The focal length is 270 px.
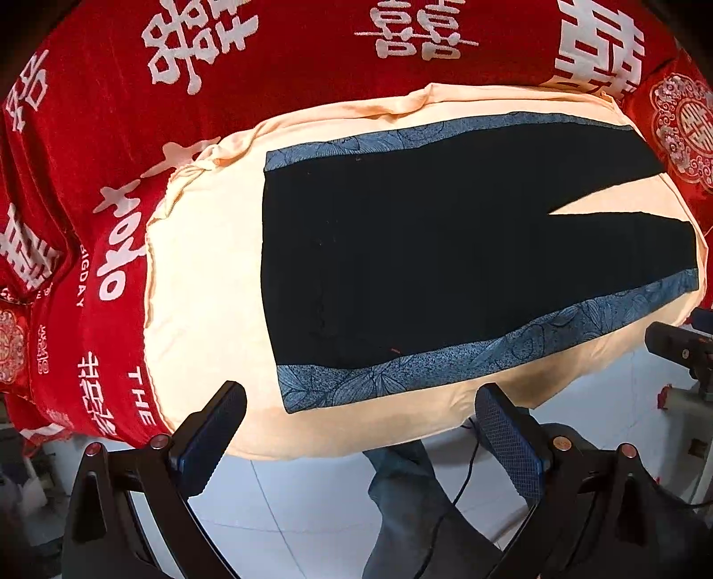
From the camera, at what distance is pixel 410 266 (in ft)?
0.923

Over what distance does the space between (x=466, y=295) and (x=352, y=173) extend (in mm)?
198

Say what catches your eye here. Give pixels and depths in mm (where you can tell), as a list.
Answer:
- cream sheet (204, 276): 327 mm
- red bedspread (267, 67)
- white tiled floor (289, 498): 752 mm

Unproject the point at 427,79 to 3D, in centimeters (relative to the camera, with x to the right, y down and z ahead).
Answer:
(11.0, -35.7, 33.1)

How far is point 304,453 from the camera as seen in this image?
11.84 inches

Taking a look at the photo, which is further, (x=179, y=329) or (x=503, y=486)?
(x=503, y=486)

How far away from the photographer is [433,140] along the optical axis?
0.327 metres

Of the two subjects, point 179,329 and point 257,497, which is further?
point 257,497

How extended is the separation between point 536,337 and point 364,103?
15.90 inches

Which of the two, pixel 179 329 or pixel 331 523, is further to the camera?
pixel 331 523

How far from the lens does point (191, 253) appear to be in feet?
1.111

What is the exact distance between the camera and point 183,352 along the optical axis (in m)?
0.310

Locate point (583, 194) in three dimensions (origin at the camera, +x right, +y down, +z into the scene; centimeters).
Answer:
(31.6, -15.0, 27.1)

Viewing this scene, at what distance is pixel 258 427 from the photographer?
300 mm

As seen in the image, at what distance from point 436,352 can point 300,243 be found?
0.185 meters

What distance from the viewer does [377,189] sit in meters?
0.311

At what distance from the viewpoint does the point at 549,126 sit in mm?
296

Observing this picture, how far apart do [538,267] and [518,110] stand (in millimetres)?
296
